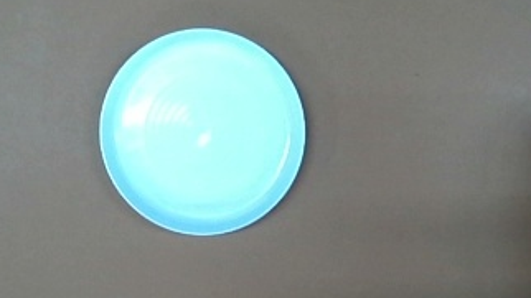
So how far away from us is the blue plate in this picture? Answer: 58.5cm
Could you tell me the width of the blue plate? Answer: 18.4cm
